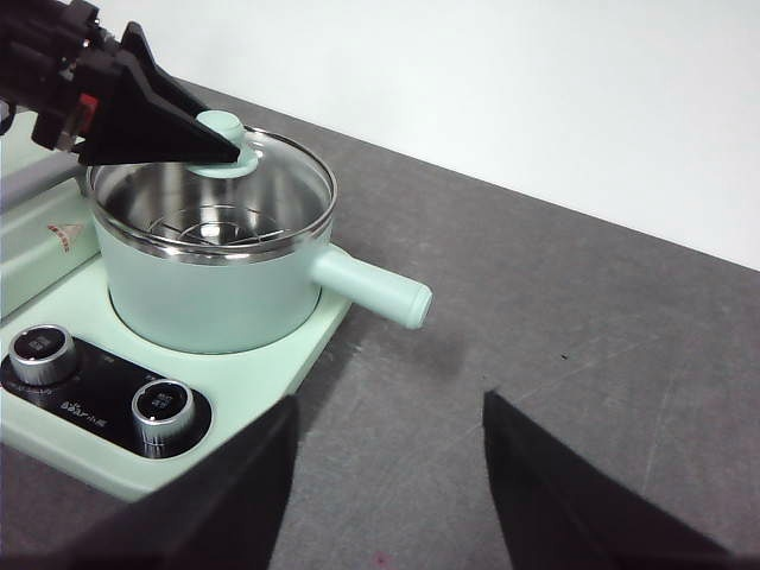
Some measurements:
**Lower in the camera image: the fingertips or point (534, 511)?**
point (534, 511)

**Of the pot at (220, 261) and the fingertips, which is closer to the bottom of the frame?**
the fingertips

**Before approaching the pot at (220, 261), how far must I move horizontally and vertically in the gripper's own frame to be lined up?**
10.0 cm left, 3.0 cm down

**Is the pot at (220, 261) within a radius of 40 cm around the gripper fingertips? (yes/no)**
yes

